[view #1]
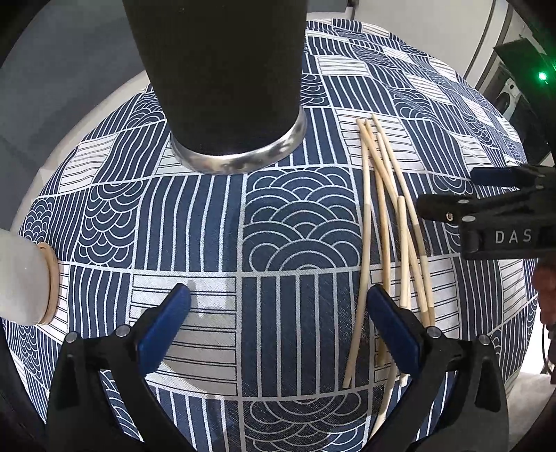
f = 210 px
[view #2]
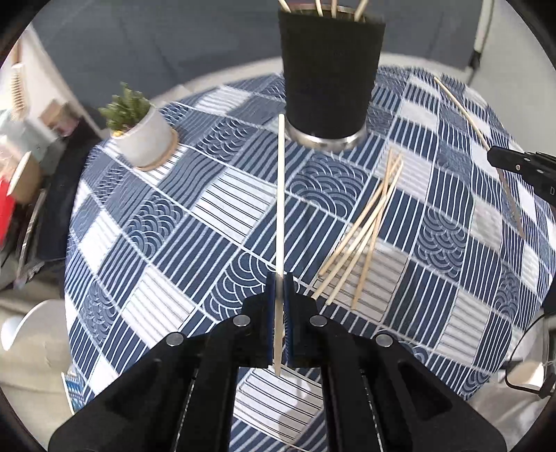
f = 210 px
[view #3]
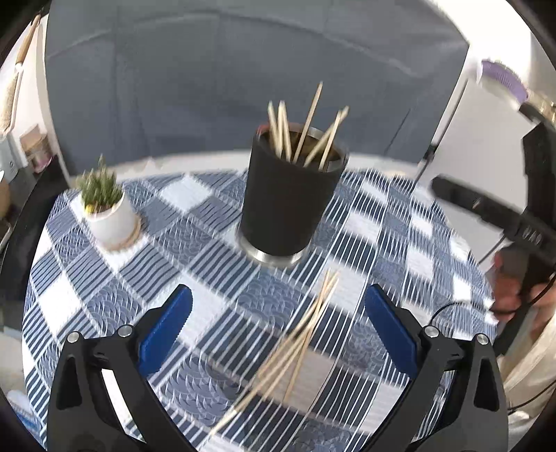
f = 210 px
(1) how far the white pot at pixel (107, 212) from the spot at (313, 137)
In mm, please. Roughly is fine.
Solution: 280 mm
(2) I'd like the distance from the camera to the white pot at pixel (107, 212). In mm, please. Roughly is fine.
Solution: 207 mm
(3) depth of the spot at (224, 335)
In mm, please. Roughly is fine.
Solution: 219 mm
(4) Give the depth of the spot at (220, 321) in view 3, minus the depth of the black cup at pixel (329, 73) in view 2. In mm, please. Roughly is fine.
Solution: 72 mm
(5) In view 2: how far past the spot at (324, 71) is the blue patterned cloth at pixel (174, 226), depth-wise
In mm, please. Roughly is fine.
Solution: 64 mm
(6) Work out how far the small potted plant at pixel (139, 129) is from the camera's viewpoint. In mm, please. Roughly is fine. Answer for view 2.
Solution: 199 mm
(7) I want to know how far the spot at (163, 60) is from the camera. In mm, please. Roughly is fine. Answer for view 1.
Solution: 69 mm
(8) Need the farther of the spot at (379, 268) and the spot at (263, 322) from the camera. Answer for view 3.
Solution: the spot at (379, 268)
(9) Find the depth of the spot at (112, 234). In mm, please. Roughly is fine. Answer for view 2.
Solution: 224 mm
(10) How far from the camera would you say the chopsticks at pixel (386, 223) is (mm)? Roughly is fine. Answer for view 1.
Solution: 127 mm
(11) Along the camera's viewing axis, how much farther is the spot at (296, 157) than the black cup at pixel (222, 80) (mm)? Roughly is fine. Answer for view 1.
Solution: 64 mm
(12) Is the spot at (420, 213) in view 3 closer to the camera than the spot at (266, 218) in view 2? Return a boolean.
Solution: false
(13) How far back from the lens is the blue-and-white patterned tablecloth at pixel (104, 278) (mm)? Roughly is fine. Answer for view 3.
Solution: 217 mm
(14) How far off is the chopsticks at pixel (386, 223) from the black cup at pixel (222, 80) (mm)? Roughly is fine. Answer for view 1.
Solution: 127 mm
